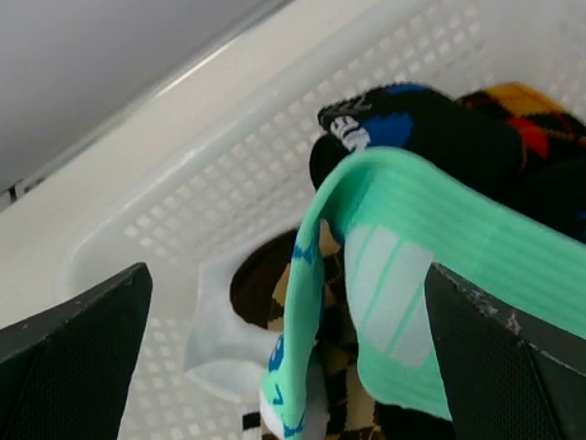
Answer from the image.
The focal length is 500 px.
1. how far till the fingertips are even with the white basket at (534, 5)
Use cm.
18.3
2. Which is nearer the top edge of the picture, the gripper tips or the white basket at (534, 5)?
the white basket at (534, 5)
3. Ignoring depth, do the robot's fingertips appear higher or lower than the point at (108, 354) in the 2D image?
higher
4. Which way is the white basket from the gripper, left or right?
right
